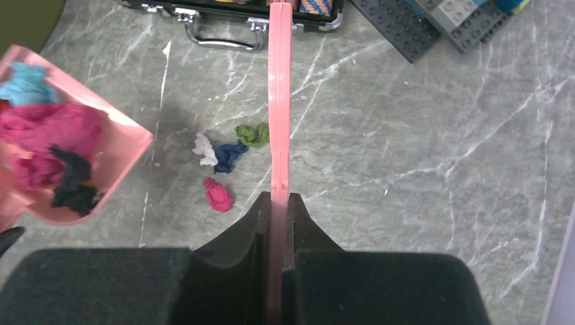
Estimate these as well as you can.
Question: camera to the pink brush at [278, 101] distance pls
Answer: The distance from the camera to the pink brush at [278, 101] is 5.1 in.

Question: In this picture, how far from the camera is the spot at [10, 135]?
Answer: The spot at [10, 135] sits 10.0 in from the camera.

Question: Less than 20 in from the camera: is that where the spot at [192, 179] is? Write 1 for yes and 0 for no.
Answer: 1

